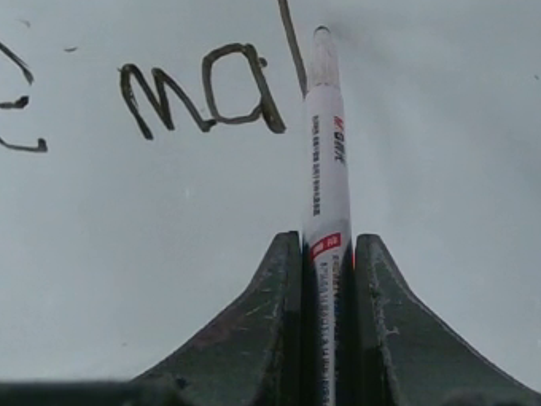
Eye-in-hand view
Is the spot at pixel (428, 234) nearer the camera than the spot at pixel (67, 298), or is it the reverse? the spot at pixel (428, 234)
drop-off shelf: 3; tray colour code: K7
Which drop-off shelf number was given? The drop-off shelf given is 3.
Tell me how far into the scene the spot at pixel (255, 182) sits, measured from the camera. 249 mm
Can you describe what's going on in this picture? A gripper with two dark fingers is holding a white marker with red and black printing. Behind it is a pale, whiteboard-like surface with dark handwritten strokes, including what looks like the letters "ma".
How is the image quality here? Dim and slightly blurry.
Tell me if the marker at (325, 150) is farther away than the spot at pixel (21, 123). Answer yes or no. no
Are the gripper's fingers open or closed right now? The fingers are closed around the object between them.
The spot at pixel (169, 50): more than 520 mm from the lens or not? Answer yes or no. no
